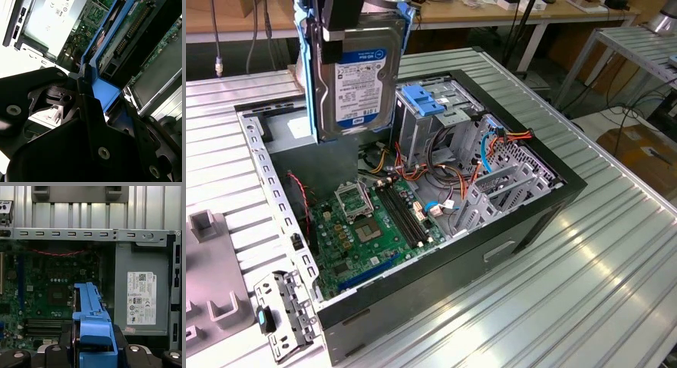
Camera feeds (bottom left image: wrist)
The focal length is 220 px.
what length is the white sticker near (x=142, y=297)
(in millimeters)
78 mm
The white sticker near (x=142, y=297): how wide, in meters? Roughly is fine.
0.04 m
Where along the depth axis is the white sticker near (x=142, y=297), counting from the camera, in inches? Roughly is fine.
13 in
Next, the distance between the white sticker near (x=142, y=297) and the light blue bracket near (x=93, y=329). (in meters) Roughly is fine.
0.22 m
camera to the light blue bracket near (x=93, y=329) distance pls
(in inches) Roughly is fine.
5 in
